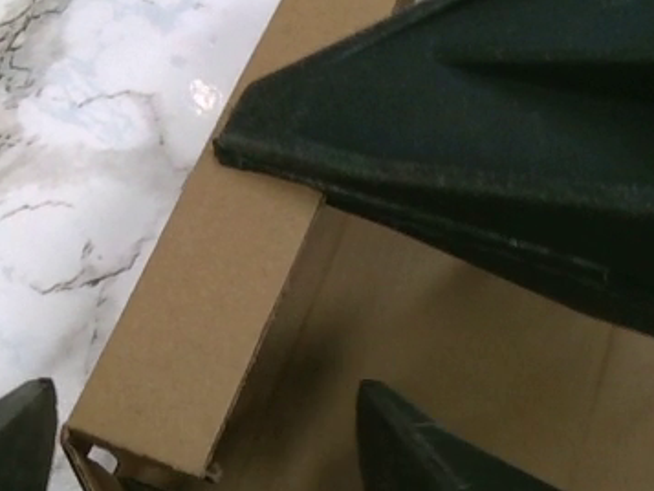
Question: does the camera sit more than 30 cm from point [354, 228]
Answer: no

